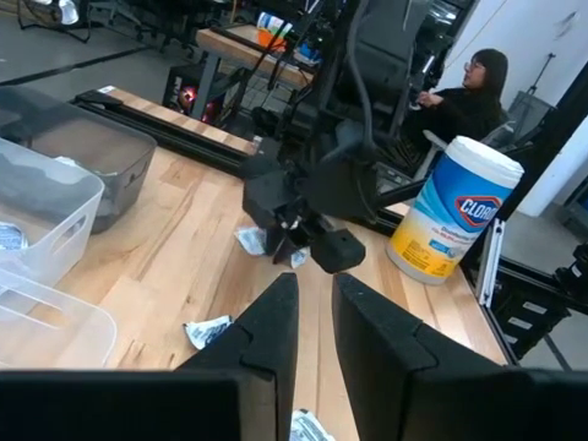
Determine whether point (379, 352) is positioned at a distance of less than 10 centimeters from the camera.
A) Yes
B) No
A

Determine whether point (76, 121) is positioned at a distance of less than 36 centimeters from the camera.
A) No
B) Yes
A

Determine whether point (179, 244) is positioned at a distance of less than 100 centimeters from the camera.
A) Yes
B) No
A

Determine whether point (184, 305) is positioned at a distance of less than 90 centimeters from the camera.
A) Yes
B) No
A

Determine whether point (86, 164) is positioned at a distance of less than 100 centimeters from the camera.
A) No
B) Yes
B

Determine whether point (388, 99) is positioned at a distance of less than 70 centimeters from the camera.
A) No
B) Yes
B

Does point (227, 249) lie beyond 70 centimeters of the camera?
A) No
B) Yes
A

